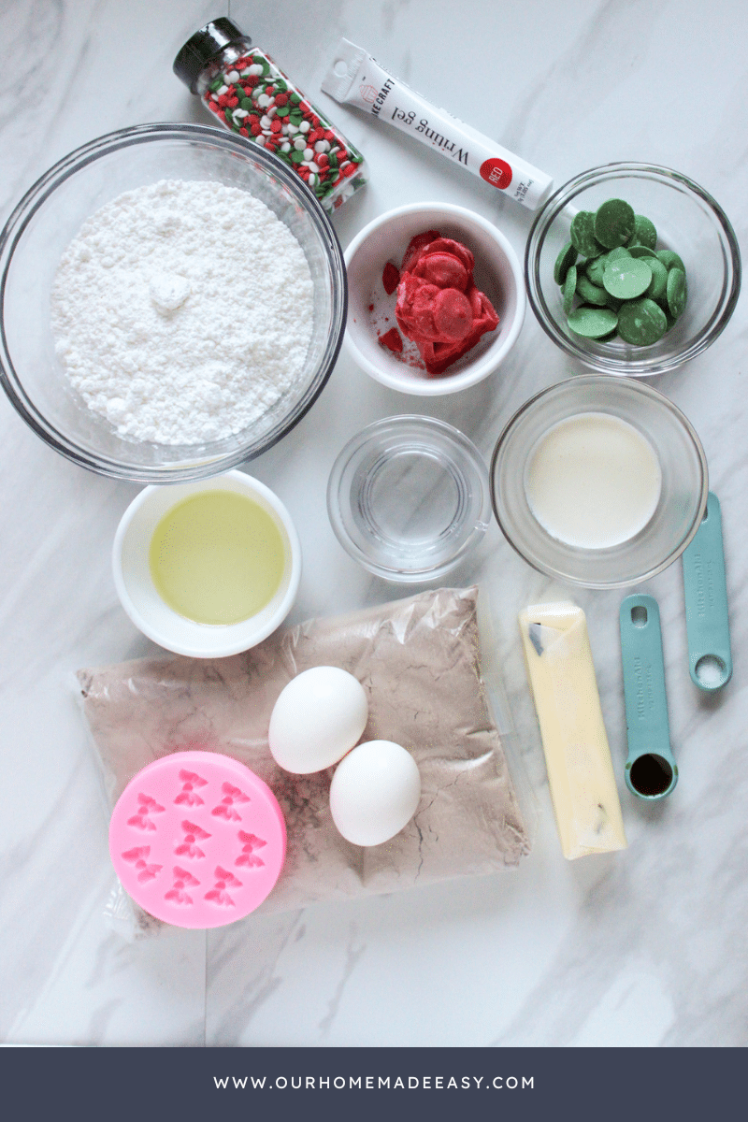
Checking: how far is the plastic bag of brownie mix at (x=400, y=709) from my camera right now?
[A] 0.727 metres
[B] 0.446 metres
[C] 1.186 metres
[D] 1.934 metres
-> B
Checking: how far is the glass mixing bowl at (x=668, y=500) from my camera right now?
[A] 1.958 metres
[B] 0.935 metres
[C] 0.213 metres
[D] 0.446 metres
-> D
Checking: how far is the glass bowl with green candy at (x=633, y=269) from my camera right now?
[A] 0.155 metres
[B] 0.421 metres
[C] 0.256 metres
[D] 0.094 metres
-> B
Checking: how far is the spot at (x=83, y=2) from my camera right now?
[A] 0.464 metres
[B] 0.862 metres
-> A
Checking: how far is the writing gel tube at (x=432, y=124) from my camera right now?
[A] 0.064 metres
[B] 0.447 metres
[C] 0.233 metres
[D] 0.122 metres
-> B
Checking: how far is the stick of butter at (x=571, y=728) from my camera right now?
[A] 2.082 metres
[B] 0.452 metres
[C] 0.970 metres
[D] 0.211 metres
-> B
